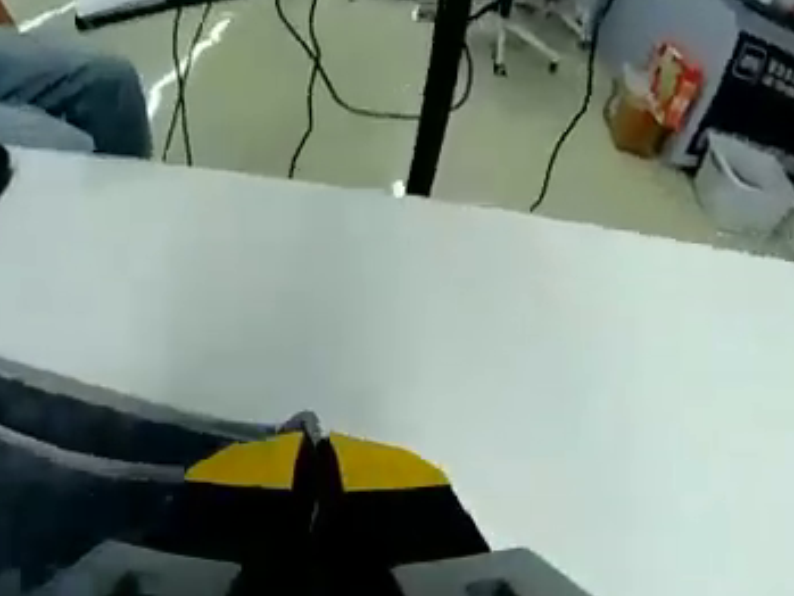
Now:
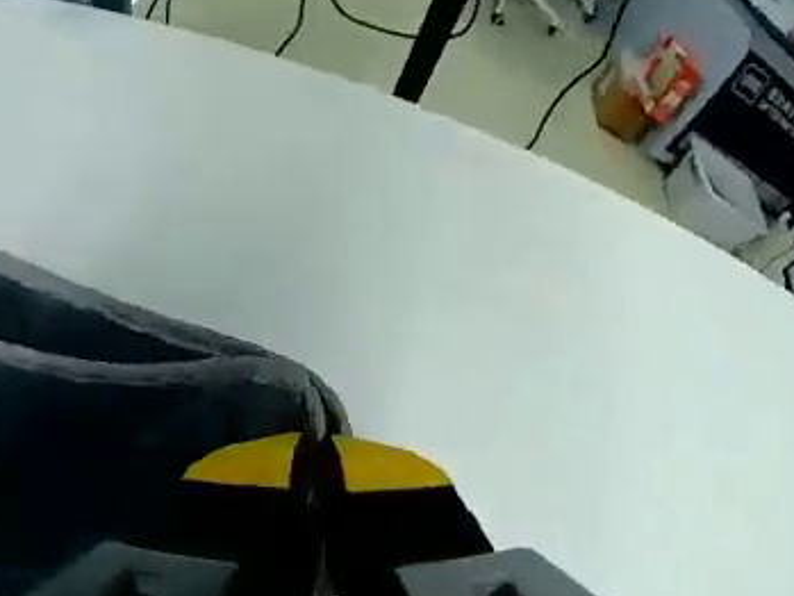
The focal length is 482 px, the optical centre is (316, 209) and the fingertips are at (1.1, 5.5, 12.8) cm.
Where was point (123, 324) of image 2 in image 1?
[190, 428]
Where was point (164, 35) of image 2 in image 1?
[184, 174]
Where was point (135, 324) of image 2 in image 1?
[198, 427]
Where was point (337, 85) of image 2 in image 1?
[342, 195]
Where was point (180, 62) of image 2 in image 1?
[201, 197]
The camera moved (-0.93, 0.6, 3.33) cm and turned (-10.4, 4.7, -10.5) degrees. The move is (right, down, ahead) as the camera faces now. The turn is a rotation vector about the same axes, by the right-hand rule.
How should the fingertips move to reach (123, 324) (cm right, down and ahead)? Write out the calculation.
Same point in image 1: (190, 428)
Lens distortion: too large to triangulate
Depth ≈ 13.7 cm
Right of the camera ≈ -5.9 cm
Down from the camera ≈ 3.5 cm
From the fingertips = (right, down, depth) − fingertips = (-5.9, 3.5, 13.7) − (1.1, 5.5, 12.8) = (-7.0, -2.0, 0.9) cm
Between the fingers? no
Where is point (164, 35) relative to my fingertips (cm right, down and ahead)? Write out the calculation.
Same point in image 1: (184, 174)
Lens distortion: too large to triangulate
Depth ≈ 23.0 cm
Right of the camera ≈ -7.9 cm
Down from the camera ≈ -9.1 cm
From the fingertips = (right, down, depth) − fingertips = (-7.9, -9.1, 23.0) − (1.1, 5.5, 12.8) = (-9.0, -14.6, 10.2) cm
Between the fingers? no
